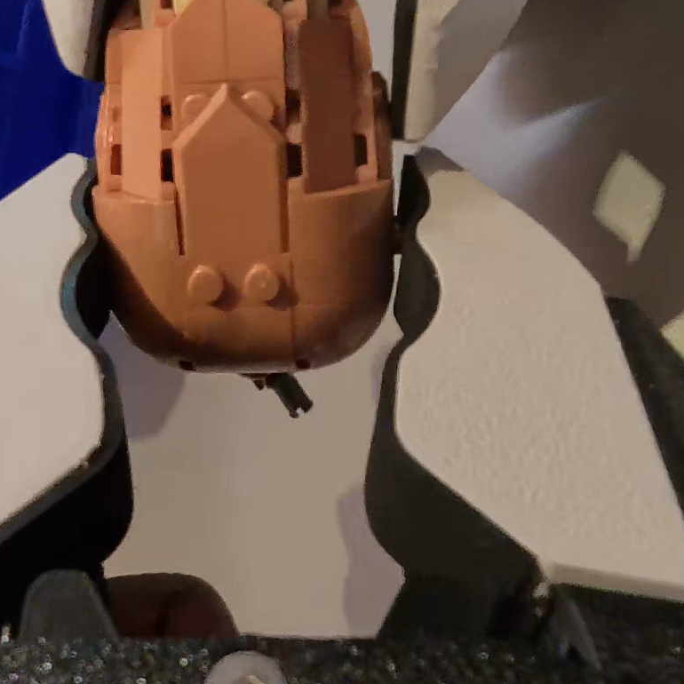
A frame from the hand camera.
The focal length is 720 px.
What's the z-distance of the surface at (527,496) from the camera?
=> The range from the camera to the surface at (527,496) is 7.4 cm.
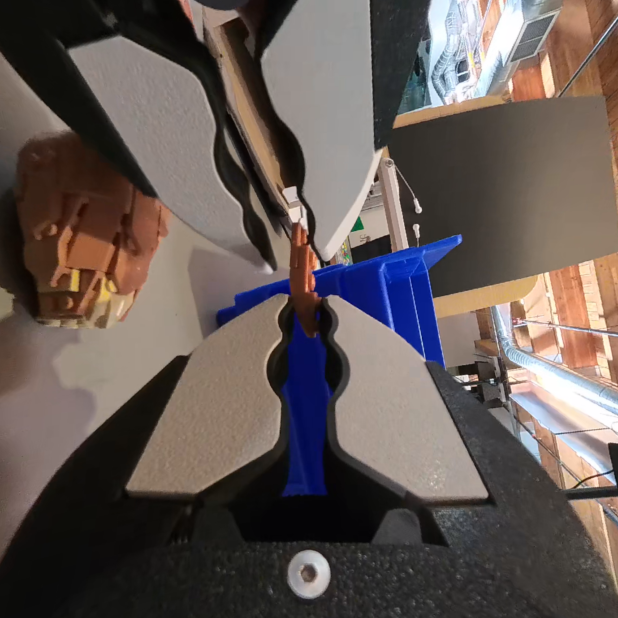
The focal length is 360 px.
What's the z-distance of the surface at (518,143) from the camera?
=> The range from the camera to the surface at (518,143) is 61.8 cm.
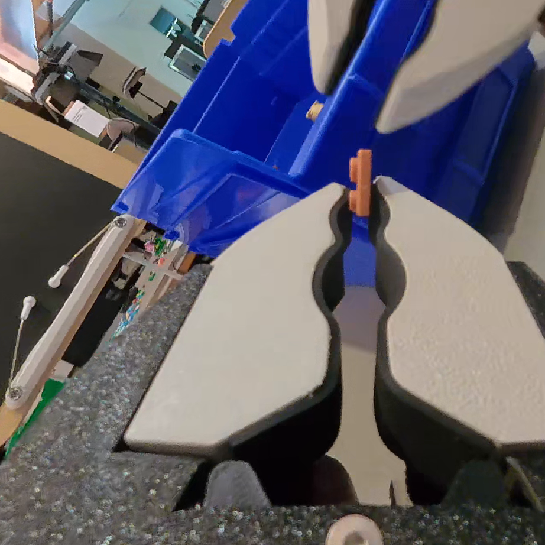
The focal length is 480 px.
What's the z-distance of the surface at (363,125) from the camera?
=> The range from the camera to the surface at (363,125) is 22.4 cm.
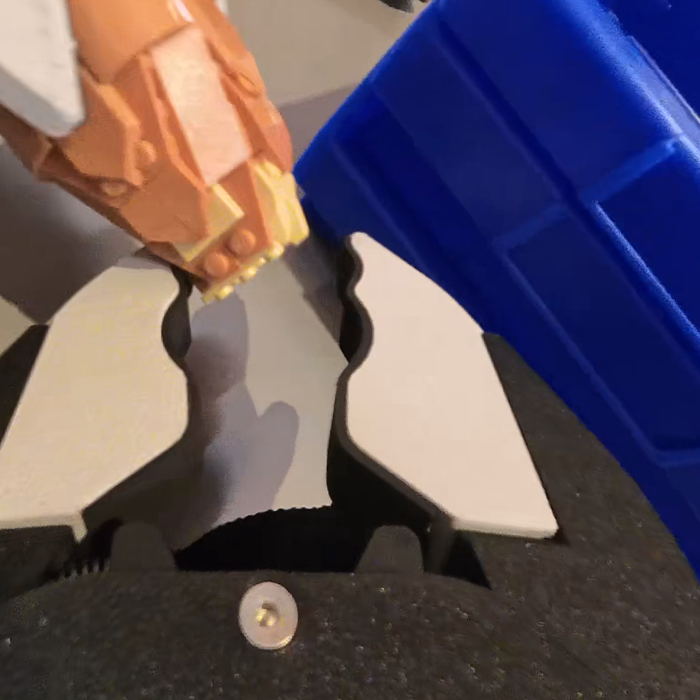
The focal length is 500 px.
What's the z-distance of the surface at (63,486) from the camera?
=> The range from the camera to the surface at (63,486) is 6.4 cm.
